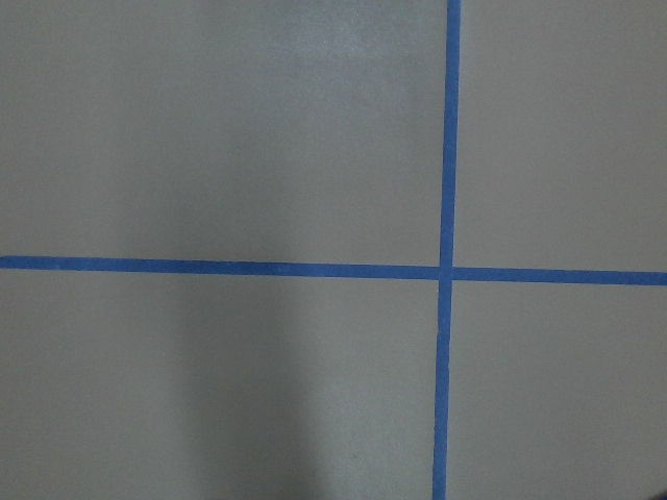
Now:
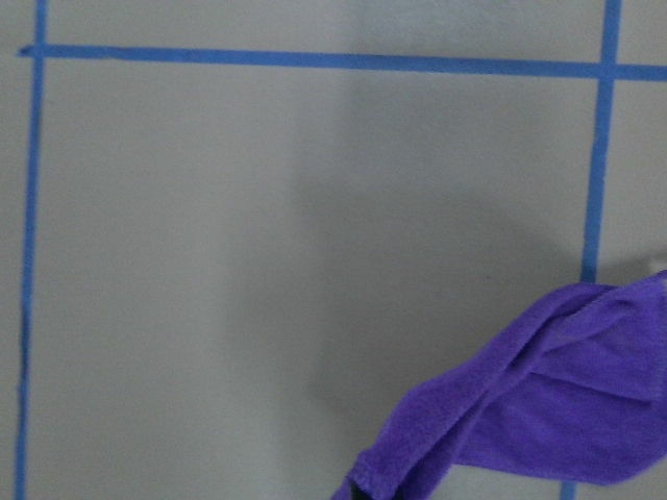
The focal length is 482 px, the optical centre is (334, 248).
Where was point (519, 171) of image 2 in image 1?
[371, 359]
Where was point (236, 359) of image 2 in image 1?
out of view
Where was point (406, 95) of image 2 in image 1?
[268, 294]
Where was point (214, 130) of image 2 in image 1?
[87, 331]
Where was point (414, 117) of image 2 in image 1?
[276, 314]
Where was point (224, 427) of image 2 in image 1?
out of view
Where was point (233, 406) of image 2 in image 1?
out of view
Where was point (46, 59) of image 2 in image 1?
out of view
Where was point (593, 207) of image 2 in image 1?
[435, 388]
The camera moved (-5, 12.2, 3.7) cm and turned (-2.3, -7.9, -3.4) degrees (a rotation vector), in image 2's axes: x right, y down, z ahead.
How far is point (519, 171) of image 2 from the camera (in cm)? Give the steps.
In image 1: (371, 359)
Lens distortion: small
Without the rotation = (371, 359) rotated by (2.3, 7.9, 3.4) degrees = (432, 345)
Parallax in y = 345 − 171 = 174 px
Pixels from centre = 345 − 248 = 97 px
Depth = (focal length × move down − pixels from centre × move ahead) / parallax = (482 × 12.2 − 97 × 3.7) / 174 = (5880.4 − 358.9) / 174 = 5521.5 / 174 = 31.7 cm
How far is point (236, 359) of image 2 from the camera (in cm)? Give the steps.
In image 1: out of view, so can't triangulate
Depth by eye ≈ 34.9 cm
